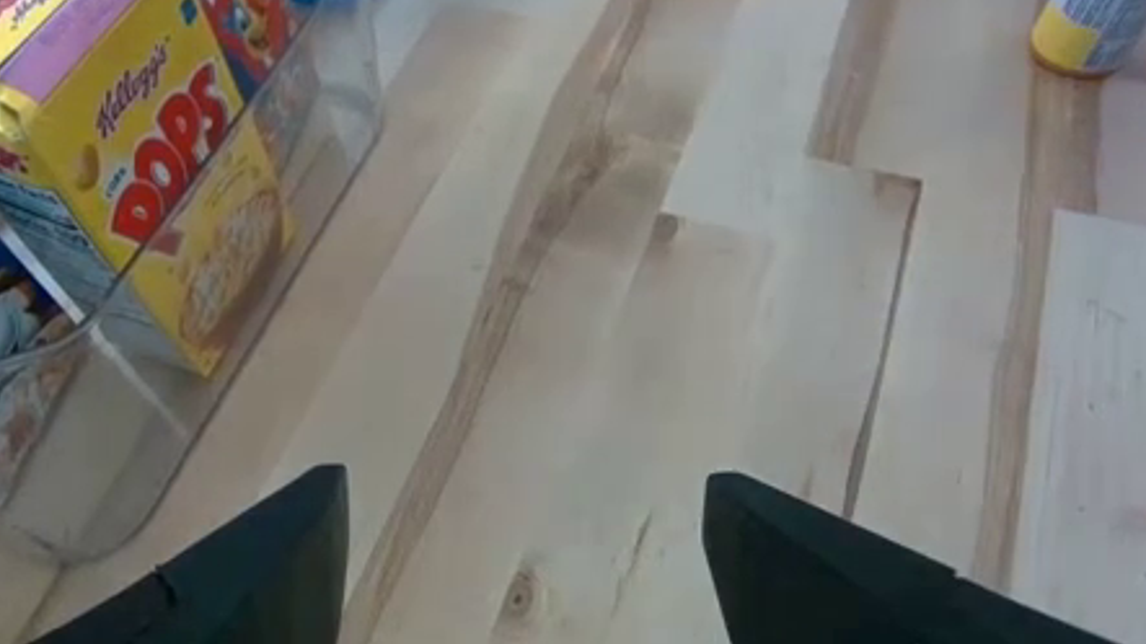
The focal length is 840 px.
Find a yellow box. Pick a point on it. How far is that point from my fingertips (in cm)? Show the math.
Where the fingertips would meet: at (530, 503), depth ≈ 11.0 cm
Yellow box: at (78, 102), depth ≈ 21.0 cm
Forward = object depth - fingertip depth = 21.0 - 11.0 = 10.0 cm
Right of the fingertips ≈ -10.4 cm
Down from the fingertips ≈ -8.3 cm
Total distance = √(forward² + right² + down²) = √(10.0² + (-10.4)² + (-8.3)²) = 16.6 cm
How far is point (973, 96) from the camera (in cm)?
33.0
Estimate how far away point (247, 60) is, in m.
0.31
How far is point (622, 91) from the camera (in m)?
0.35
